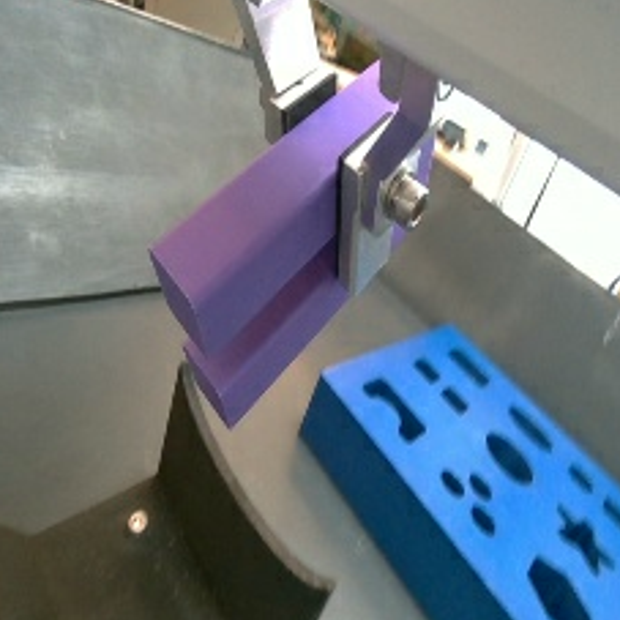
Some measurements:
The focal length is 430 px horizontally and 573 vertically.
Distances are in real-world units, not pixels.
1. Point column 517, row 356 is how far from point column 331, row 25?
Approx. 2885 millimetres.
2. What is the depth value of point column 473, row 465?
Approx. 324 millimetres.
3. With point column 443, row 441 as zero, what's the depth of point column 331, row 25?
Approx. 2641 millimetres.
4. Can you tell how much farther the camera is from point column 517, row 356 than from point column 61, row 432?
Approx. 259 millimetres.
5. Of point column 585, row 290 and point column 206, row 482, which is a longer way from the camera?
Point column 585, row 290.
